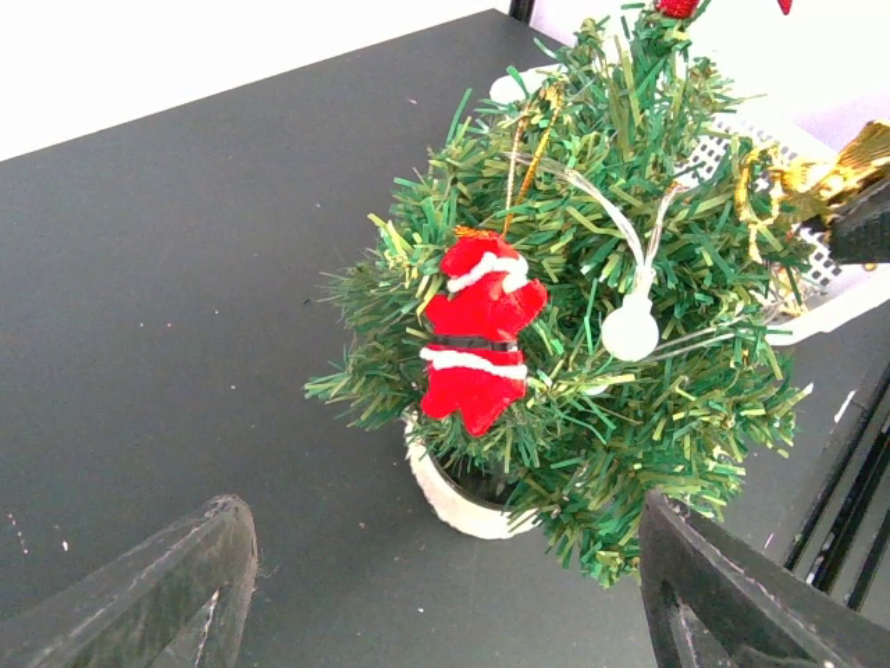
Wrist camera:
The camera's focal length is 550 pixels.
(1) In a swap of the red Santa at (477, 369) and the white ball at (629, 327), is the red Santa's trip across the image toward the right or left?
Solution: right
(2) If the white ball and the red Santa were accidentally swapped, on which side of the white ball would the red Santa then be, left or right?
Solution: right
